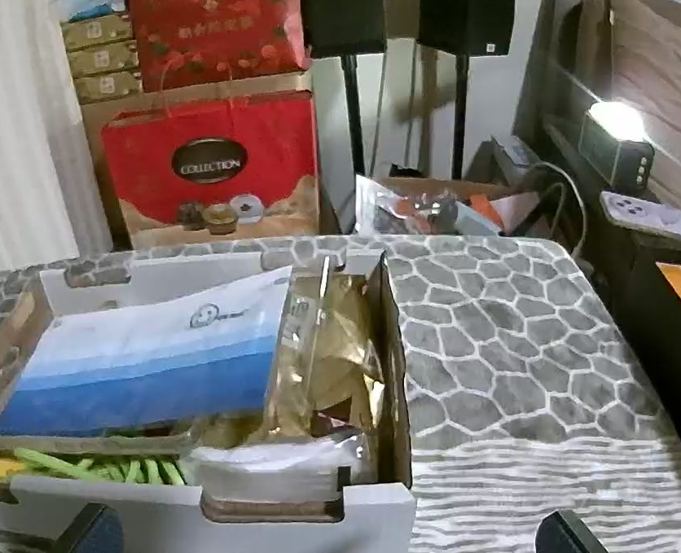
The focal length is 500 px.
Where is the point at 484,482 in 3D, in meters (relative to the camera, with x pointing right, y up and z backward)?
(0.076, -0.105, -0.238)

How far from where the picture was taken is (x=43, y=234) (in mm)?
612

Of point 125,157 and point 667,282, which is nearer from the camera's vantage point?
point 667,282

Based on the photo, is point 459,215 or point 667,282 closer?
point 667,282

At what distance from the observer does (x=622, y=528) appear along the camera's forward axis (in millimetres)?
205

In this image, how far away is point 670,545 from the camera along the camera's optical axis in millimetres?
192

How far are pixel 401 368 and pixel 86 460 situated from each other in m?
0.155

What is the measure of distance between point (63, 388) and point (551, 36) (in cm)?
117.5

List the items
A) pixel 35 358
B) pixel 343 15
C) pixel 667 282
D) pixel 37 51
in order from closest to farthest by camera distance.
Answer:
pixel 35 358
pixel 667 282
pixel 37 51
pixel 343 15

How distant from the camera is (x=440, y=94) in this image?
1.142m

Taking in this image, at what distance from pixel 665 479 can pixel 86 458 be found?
31.2 cm

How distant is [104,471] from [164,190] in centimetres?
62.8

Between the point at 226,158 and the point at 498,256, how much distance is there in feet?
1.534

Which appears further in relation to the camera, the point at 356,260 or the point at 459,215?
the point at 459,215

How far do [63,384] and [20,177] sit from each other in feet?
1.491

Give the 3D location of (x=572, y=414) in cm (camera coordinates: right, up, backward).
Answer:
(14.3, -8.0, -27.5)

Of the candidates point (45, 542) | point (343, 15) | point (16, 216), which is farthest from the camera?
point (343, 15)

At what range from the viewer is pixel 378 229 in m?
0.780

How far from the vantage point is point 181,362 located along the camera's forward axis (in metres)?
0.233

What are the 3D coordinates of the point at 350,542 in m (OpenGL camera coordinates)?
(0.004, -0.105, -0.179)

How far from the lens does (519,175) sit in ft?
3.127

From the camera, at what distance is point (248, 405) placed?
0.647ft

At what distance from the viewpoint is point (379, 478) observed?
0.207 metres
